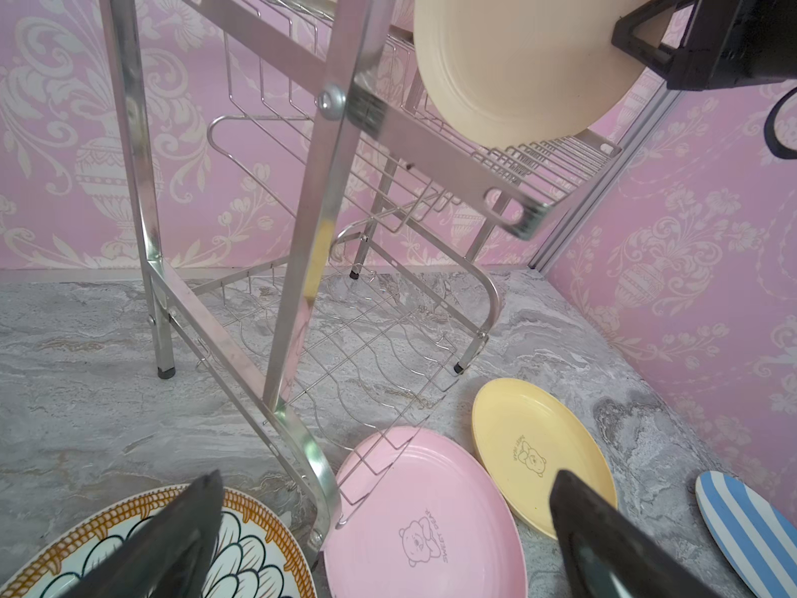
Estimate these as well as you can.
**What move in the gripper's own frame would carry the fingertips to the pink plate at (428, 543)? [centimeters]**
right by 4.4 cm, down by 26.9 cm, forward by 13.6 cm

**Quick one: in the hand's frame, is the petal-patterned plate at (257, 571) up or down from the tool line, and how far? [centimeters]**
down by 21.2 cm

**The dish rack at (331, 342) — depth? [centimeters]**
about 47.1 cm

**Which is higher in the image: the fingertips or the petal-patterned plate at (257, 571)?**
the fingertips

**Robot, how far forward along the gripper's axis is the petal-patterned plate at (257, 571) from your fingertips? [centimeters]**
about 8.7 cm

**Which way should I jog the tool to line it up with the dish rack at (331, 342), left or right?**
left

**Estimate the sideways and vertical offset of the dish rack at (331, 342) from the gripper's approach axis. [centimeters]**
left by 7.2 cm, down by 17.8 cm

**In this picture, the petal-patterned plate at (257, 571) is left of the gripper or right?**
left

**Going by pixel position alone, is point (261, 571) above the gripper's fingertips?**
no

